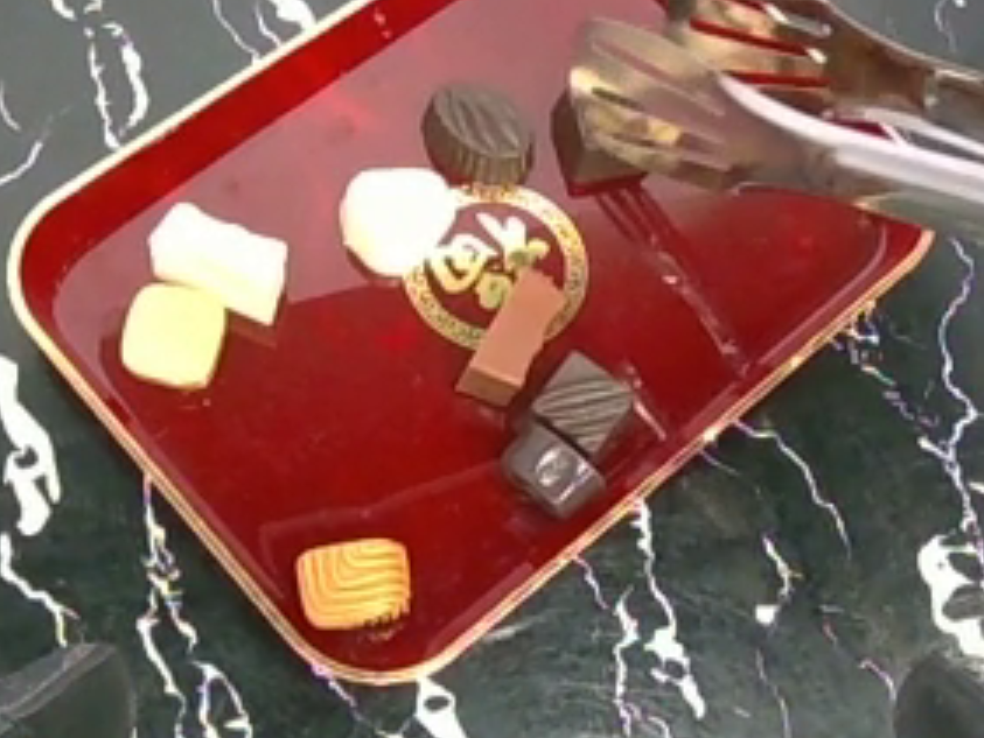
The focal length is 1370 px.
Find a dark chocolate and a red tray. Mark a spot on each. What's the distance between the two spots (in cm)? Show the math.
Dark chocolate: at (586, 407), depth ~ 37.8 cm
Red tray: at (337, 431), depth ~ 38.2 cm
Gap in the image plane ~ 6.9 cm
Depth gap = 38.2 - 37.8 = 0.4 cm
Total distance = sqrt(gap in the image plane**2 + depth gap**2) = sqrt(6.9**2 + 0.4**2) = 6.9 cm
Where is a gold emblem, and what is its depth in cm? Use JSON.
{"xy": [509, 232], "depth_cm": 40.7}
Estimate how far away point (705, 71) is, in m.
0.321
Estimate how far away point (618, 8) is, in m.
0.437
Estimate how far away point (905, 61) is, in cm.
30.7
